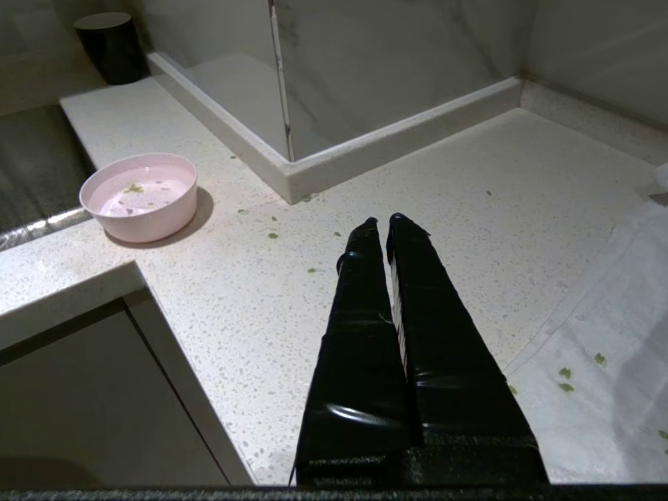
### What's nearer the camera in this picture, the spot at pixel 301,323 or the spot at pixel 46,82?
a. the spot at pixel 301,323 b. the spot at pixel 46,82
a

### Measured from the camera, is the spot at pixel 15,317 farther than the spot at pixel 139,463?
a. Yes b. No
b

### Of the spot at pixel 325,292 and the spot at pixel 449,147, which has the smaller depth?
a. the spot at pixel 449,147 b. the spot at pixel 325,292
b

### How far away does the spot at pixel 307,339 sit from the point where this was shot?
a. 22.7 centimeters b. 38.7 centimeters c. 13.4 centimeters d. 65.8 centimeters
b

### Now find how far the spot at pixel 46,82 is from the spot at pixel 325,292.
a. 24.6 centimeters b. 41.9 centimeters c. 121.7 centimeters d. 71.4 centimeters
d

